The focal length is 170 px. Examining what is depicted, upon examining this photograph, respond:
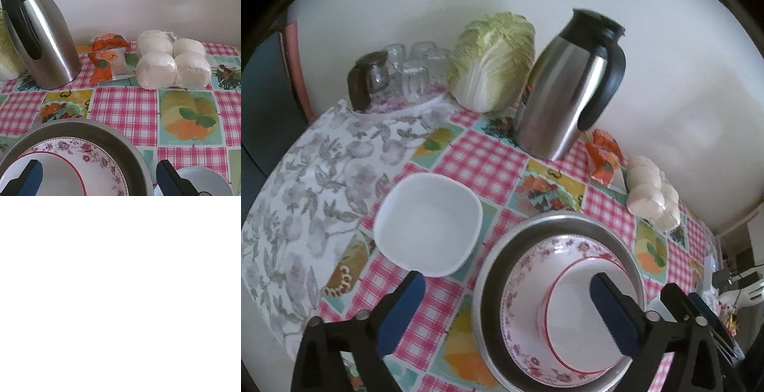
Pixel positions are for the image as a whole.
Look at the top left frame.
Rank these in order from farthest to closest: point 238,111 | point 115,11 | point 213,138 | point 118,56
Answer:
point 115,11 > point 118,56 > point 238,111 > point 213,138

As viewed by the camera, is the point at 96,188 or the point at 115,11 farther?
the point at 115,11

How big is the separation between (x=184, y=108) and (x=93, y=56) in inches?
8.52

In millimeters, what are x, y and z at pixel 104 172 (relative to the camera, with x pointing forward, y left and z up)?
(204, 19, -94)

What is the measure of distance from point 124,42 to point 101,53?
67 millimetres

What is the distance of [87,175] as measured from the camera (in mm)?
210

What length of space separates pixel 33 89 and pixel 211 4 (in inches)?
20.62

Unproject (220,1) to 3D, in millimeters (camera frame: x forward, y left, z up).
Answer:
(352, -279, 267)

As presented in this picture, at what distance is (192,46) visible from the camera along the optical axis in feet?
0.985

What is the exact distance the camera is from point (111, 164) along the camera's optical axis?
0.196 m

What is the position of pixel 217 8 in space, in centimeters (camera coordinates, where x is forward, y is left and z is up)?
(37.0, -27.6, 24.9)

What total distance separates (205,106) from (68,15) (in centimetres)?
41.6

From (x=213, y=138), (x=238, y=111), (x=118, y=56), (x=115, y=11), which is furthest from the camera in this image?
(x=115, y=11)

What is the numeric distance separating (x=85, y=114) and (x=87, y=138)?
0.095 meters

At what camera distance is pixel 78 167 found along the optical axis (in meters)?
0.219

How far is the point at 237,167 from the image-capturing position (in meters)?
0.214

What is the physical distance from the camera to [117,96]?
0.330m

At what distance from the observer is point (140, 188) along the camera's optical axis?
170 millimetres

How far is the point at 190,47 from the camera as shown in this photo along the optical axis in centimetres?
30.0

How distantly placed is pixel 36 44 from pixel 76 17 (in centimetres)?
24.2

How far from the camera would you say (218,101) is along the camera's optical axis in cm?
29.7

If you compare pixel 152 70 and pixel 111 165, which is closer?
pixel 111 165

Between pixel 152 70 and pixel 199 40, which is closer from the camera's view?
pixel 152 70
